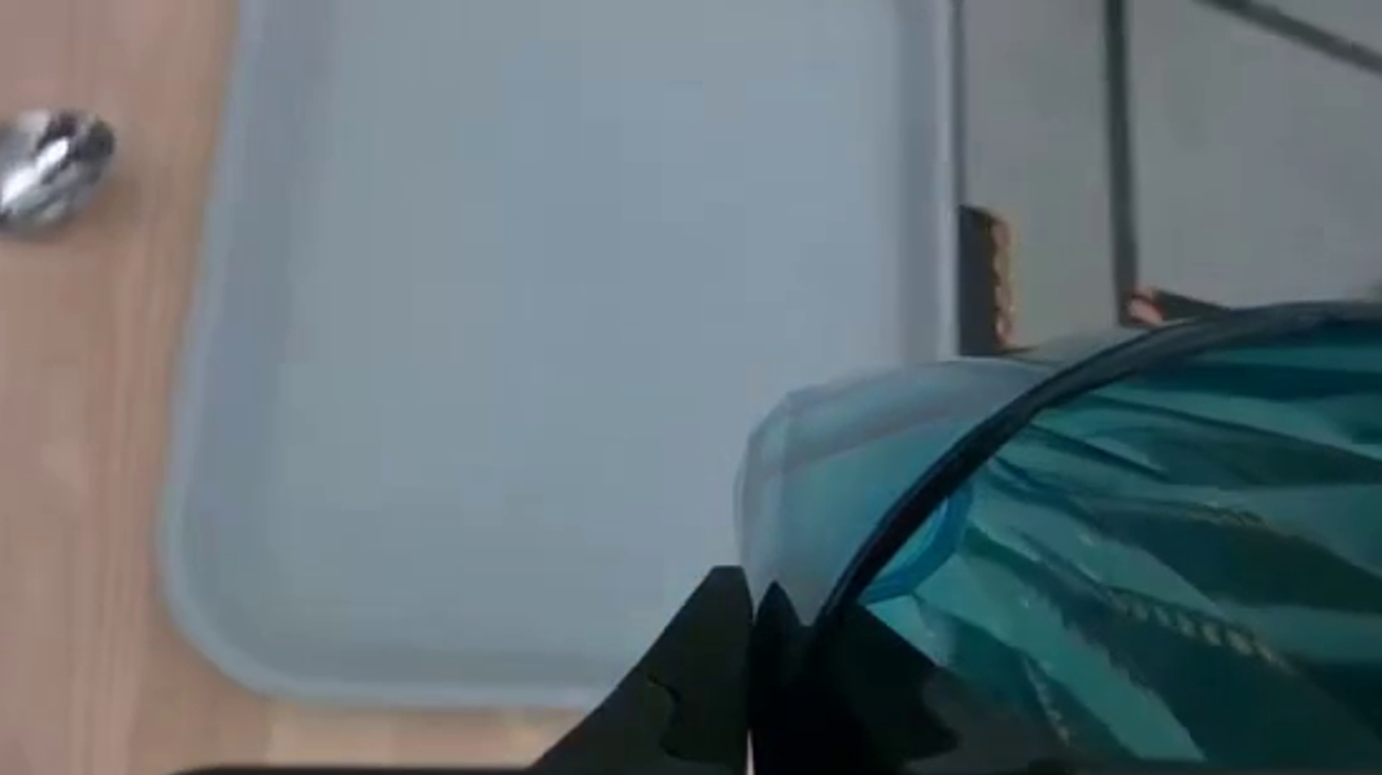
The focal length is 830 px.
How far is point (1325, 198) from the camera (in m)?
1.942
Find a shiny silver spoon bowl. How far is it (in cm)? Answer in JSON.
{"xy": [41, 167], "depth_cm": 29.8}
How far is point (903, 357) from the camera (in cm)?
43.0
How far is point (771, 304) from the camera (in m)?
0.409
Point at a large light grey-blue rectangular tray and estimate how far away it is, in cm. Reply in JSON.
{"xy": [567, 304], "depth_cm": 37.3}
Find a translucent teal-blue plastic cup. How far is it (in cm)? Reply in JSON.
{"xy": [1171, 581], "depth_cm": 13.2}
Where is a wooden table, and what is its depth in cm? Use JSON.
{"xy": [8, 556], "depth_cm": 28.9}
